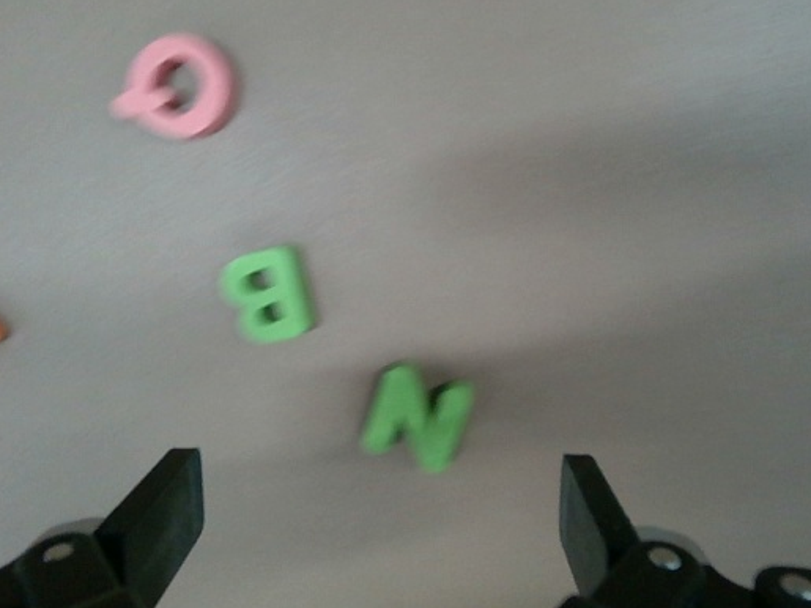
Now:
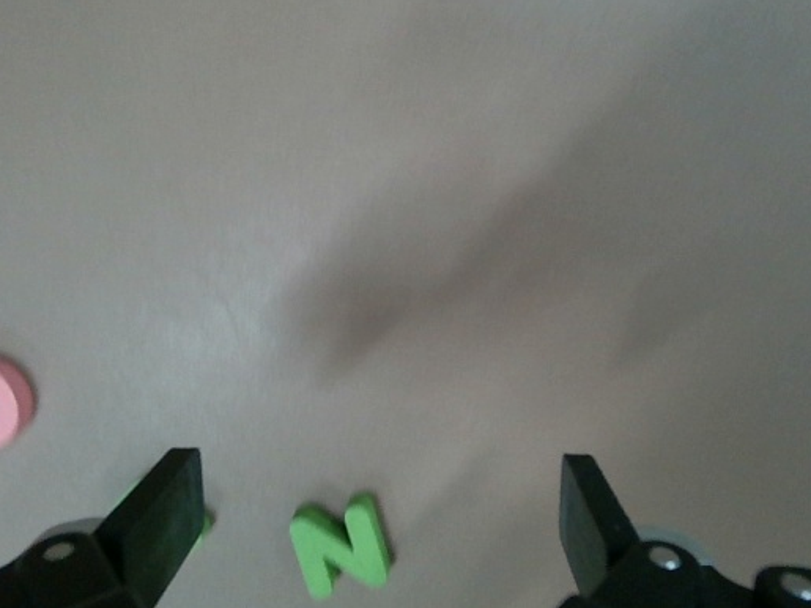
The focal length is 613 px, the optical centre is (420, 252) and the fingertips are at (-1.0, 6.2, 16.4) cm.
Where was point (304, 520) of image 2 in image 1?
[404, 373]
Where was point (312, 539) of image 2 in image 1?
[404, 396]
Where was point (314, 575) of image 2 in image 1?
[379, 426]
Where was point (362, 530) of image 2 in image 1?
[454, 413]
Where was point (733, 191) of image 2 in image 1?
out of view
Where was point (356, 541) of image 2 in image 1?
[440, 420]
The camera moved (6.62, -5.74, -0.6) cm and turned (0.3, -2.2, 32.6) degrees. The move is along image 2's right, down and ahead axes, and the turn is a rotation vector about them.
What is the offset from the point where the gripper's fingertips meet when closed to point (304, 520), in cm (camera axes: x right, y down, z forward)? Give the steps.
Same point in image 1: (404, 373)
Lens distortion: small
With the camera's turn undone = (404, 373) rotated by (-0.3, 2.2, -32.6) degrees = (495, 359)
Parallax in x = 495 - 304 = 191 px
Pixels from centre = 495 - 420 = 75 px
Depth = (focal length * move right - pixels from centre * move ahead) / parallax = (613 * 6.62 - 75 * (-0.6)) / 191 = (4058.06 - (-45)) / 191 = 4103.06 / 191 = 21.5 cm
Right of the camera = (x - centre x) * depth / focal length = (304 - 420) * 21.5 / 613 = -4.1 cm
Down from the camera = (y - centre y) * depth / focal length = (520 - 252) * 21.5 / 613 = 9.4 cm
From the fingertips = (right, down, depth) - fingertips = (-4.1, 9.4, 21.5) - (-1.0, 6.2, 16.4) = (-3.1, 3.2, 5.1) cm
Is that point where the fingertips would close? no
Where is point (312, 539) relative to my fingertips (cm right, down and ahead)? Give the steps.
Same point in image 1: (404, 396)
Lens distortion: small
With the camera's turn undone = (404, 396) rotated by (-0.3, 2.2, -32.6) degrees = (508, 379)
Parallax in x = 508 - 312 = 196 px
Pixels from centre = 508 - 420 = 88 px
Depth = (focal length * move right - pixels from centre * move ahead) / parallax = (613 * 6.62 - 88 * (-0.6)) / 196 = (4058.06 - (-52.8)) / 196 = 4110.86 / 196 = 21.0 cm
Right of the camera = (x - centre x) * depth / focal length = (312 - 420) * 21.0 / 613 = -3.7 cm
Down from the camera = (y - centre y) * depth / focal length = (539 - 252) * 21.0 / 613 = 9.8 cm
From the fingertips = (right, down, depth) - fingertips = (-3.7, 9.8, 21.0) - (-1.0, 6.2, 16.4) = (-2.7, 3.6, 4.6) cm
Is that point where the fingertips would close? no
